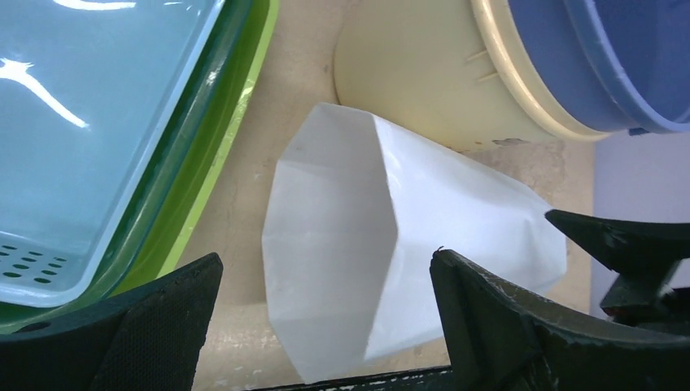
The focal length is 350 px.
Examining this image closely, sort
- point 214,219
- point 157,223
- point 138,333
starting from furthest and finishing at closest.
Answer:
point 214,219 → point 157,223 → point 138,333

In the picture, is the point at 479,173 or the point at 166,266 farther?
the point at 479,173

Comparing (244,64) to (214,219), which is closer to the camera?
(244,64)

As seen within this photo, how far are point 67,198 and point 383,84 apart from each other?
285mm

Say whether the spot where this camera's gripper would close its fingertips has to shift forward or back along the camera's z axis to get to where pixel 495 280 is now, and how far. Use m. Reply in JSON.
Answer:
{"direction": "back", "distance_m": 0.041}

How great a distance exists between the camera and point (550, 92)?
23.0 centimetres

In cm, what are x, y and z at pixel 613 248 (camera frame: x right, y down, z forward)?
(21.8, 4.1, 28.7)

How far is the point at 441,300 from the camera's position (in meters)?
0.14

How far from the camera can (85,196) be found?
27.7cm

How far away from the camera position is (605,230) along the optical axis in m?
0.28

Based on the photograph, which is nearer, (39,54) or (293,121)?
(39,54)

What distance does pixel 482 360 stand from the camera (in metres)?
0.10

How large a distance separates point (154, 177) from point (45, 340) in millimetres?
203

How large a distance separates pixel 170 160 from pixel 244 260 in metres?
0.15

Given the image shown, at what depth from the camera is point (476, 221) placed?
0.28 meters

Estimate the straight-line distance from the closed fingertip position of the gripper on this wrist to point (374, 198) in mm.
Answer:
89

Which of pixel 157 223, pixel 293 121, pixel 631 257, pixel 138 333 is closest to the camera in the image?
pixel 138 333

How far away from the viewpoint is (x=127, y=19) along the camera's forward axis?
28.7 centimetres

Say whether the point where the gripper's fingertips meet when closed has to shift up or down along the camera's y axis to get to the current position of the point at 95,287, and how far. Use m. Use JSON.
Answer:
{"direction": "down", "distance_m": 0.032}

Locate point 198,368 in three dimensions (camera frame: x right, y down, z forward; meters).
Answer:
(-0.149, 0.167, 0.342)

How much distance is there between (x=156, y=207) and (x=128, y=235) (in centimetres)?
2.6

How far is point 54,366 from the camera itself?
0.201ft

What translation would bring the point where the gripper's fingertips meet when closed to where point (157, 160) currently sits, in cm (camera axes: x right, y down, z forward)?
(-12.7, -5.2, 9.4)

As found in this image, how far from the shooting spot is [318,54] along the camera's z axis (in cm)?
41.9

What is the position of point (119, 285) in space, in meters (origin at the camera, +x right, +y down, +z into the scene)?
(-0.163, 0.061, 0.244)

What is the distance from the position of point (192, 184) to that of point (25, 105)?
13.1 centimetres

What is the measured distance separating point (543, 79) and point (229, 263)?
12.56 inches
